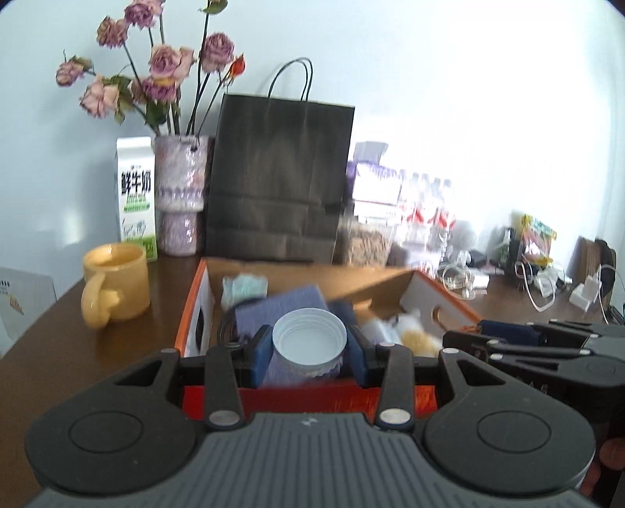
How far back from the lens is the spot at pixel (131, 79)? Give it in m. Leave out the unit.
0.409
Which one is closer up, the spot at pixel (165, 226) or the spot at pixel (156, 408)?
spot at pixel (156, 408)
Quick one: depth of the spot at pixel (207, 242)? Give it in m. Leave out the unit.
0.553
What distance separates the spot at pixel (261, 127) from the camera? Give it in m. Leave out the unit.
0.500
If I drew a straight line from the spot at pixel (261, 127) to the spot at pixel (156, 408), how long would it be? Give it in m. Leave out the unit.
0.529
What depth does the camera see the spot at pixel (255, 303) at? Give it in m. Leave out the unit.
0.328
How far away from the viewer does the spot at pixel (524, 440) sit? Give it in m. Leave out the unit.
0.041
